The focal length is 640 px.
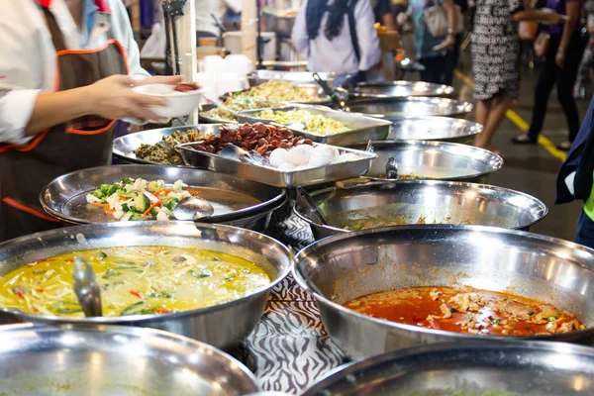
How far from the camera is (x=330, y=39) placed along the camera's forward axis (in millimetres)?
5492

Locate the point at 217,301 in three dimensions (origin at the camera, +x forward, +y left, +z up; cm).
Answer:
(133, 17, -22)

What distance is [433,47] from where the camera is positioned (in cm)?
750

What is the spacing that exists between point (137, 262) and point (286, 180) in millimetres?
587

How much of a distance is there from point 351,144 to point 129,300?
1630 mm

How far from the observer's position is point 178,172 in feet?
7.45

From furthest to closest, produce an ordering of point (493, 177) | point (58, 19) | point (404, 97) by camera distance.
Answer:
1. point (493, 177)
2. point (404, 97)
3. point (58, 19)

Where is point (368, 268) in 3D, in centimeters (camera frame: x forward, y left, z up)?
(152, -17, -17)

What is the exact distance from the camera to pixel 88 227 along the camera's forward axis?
156 centimetres

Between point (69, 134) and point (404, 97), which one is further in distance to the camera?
point (404, 97)

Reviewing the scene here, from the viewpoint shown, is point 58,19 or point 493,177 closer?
point 58,19

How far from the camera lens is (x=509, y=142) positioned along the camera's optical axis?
25.4 ft

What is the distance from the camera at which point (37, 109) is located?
190 centimetres

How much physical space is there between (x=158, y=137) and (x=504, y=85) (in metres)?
3.95

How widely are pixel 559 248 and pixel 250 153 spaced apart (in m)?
1.07

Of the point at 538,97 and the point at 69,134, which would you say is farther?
the point at 538,97

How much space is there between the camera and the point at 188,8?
2.84 m

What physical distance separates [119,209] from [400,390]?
1237mm

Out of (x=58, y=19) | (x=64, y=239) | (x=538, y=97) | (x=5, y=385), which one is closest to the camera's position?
(x=5, y=385)

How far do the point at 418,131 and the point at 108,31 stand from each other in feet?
5.57

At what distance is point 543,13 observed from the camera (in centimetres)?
585

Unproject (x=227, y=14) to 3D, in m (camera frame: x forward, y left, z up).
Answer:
(8.09, 0.88, 2.32)

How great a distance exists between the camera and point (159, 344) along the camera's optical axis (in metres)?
0.97
